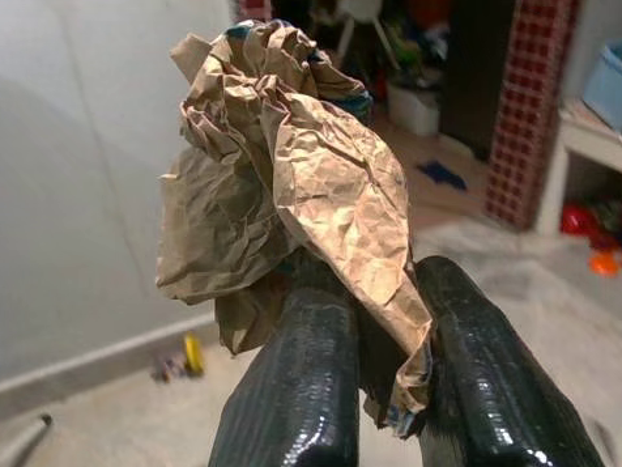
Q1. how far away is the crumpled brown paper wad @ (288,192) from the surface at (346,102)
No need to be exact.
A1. 2 inches.

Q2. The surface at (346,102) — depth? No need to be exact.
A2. 5 inches.

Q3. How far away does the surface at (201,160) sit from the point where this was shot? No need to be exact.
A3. 5 inches.

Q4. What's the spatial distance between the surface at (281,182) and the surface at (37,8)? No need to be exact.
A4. 40 inches.

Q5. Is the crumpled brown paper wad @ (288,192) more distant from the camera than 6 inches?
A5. No.

